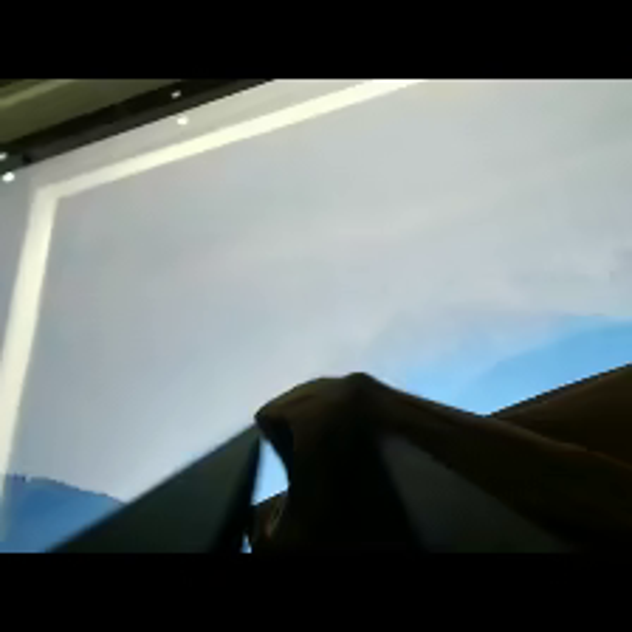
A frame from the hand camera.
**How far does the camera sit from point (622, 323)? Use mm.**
roughly 269 millimeters

